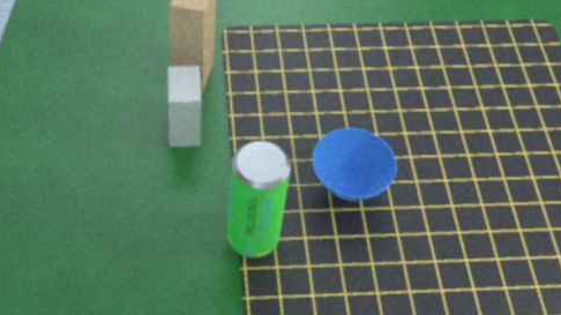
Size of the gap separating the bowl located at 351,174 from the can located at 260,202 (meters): 0.05
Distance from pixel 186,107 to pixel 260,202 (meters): 0.16
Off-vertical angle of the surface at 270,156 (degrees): 90
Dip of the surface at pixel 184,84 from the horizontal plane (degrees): 0
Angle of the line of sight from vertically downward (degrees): 35
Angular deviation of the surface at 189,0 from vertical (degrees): 90
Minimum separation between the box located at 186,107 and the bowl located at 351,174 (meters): 0.12
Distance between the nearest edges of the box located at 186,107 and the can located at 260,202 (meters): 0.10
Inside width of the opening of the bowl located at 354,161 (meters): 0.08
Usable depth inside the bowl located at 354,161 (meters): 0.04
